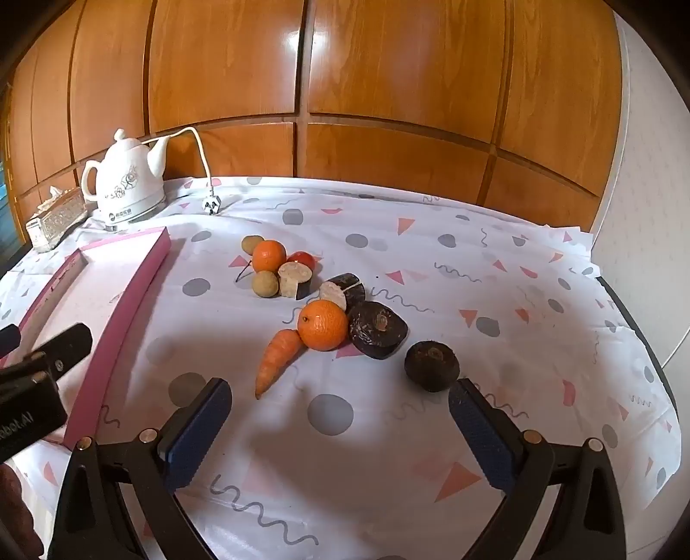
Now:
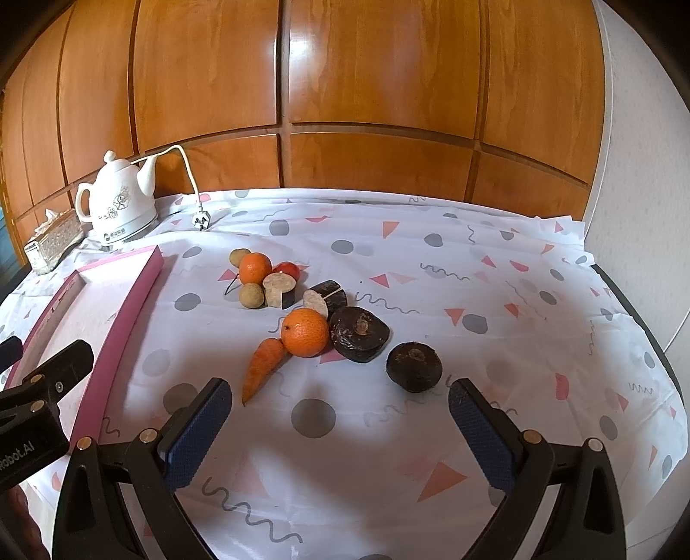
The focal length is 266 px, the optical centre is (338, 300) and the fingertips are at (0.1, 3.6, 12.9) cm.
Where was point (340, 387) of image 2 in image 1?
[356, 383]
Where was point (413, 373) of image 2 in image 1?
[432, 372]
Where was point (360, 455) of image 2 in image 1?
[377, 454]
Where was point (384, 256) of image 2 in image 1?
[398, 252]
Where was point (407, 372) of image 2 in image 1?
[426, 371]
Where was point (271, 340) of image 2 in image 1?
[286, 332]
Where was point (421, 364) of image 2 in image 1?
[440, 363]
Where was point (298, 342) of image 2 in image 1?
[316, 335]
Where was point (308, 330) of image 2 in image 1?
[328, 323]
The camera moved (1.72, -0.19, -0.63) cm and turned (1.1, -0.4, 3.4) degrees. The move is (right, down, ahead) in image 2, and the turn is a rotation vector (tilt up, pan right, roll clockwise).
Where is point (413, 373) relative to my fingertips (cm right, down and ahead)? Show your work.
Match in image 1: (432, 372)
Lens distortion: too large to triangulate
Depth ≈ 18.1 cm
Right of the camera ≈ 5.4 cm
Down from the camera ≈ 5.3 cm
From the fingertips = (right, down, depth) - fingertips = (5.4, 5.3, 18.1) - (0.1, 3.6, 12.9) = (5.3, 1.7, 5.2) cm
Between the fingers? no
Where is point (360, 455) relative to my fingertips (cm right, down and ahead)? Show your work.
Match in image 1: (377, 454)
Lens distortion: too large to triangulate
Depth ≈ 14.8 cm
Right of the camera ≈ 1.4 cm
Down from the camera ≈ 9.8 cm
From the fingertips = (right, down, depth) - fingertips = (1.4, 9.8, 14.8) - (0.1, 3.6, 12.9) = (1.3, 6.2, 1.9) cm
Between the fingers? no
